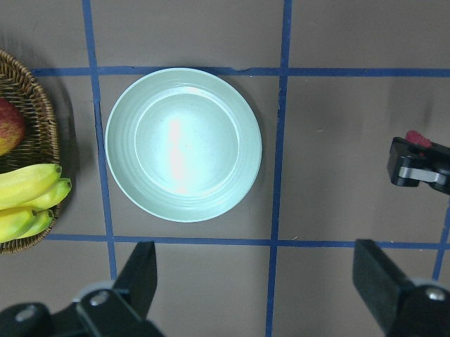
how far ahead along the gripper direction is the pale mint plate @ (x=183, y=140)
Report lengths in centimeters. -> 27.6 centimeters along the approach axis.
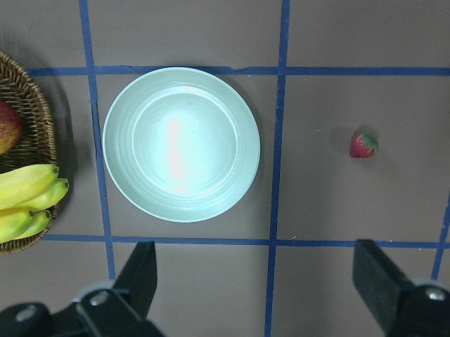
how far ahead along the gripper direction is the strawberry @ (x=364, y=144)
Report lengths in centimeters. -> 25.0 centimeters along the approach axis.
